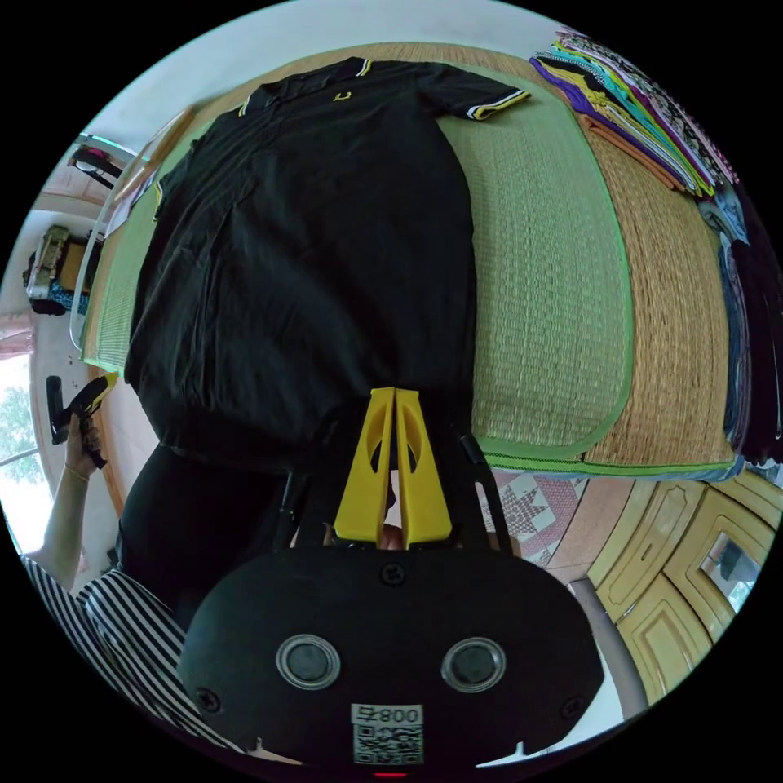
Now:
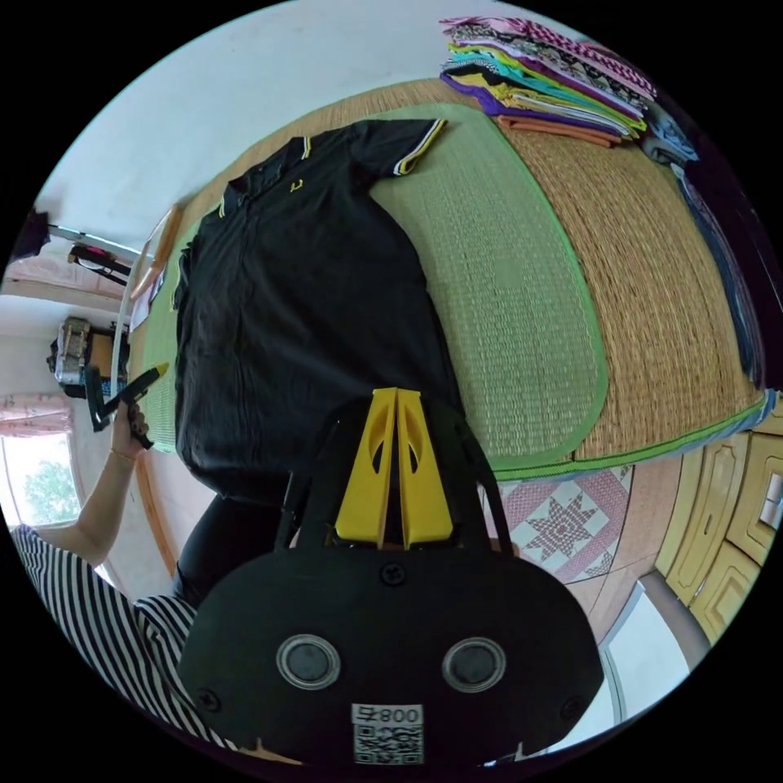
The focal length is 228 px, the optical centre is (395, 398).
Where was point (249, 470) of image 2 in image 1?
[204, 407]
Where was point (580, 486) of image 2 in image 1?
[537, 482]
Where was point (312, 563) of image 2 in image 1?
on the gripper
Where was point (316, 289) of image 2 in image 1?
[340, 198]
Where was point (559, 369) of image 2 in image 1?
[593, 367]
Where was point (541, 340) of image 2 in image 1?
[584, 332]
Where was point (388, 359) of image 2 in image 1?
[419, 299]
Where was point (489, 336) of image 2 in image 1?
[537, 309]
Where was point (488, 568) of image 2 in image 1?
on the gripper
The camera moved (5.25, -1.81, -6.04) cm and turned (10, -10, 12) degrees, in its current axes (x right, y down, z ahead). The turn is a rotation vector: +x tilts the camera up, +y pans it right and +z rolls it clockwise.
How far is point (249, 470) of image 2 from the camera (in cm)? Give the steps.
Match in image 1: (204, 407)
Lens distortion: too large to triangulate
Depth by eye: about 33.2 cm
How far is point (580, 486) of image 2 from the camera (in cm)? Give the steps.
Match in image 1: (537, 482)
Lens distortion: too large to triangulate
Depth by eye: about 71.4 cm
